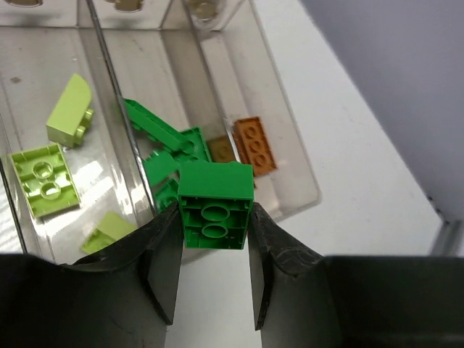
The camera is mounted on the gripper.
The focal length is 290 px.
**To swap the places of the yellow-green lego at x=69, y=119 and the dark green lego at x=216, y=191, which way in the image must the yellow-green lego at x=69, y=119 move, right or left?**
right

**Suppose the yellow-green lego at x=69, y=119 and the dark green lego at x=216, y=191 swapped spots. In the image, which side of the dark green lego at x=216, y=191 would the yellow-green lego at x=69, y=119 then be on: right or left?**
right

